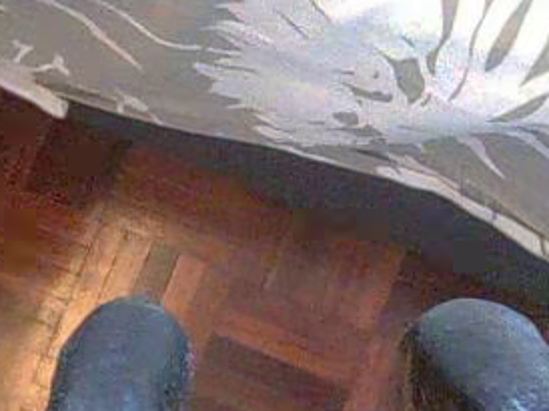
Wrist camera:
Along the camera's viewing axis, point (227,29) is 13 inches out.
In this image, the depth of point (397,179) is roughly 17 inches.
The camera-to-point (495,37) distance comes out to 11 inches.
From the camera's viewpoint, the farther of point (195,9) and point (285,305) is point (285,305).
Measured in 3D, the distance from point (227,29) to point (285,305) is 16 inches.
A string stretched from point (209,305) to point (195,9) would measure 16 inches.
